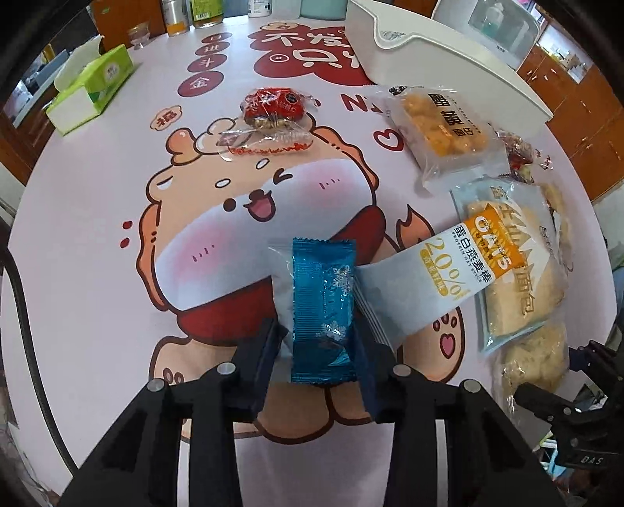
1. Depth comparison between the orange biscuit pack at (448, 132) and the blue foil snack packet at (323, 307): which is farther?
That would be the orange biscuit pack.
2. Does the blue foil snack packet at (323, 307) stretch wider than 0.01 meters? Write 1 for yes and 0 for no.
1
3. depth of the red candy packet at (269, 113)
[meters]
0.145 meters, roughly.
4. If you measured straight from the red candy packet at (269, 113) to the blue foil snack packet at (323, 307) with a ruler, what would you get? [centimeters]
Estimated: 13.7 centimeters.
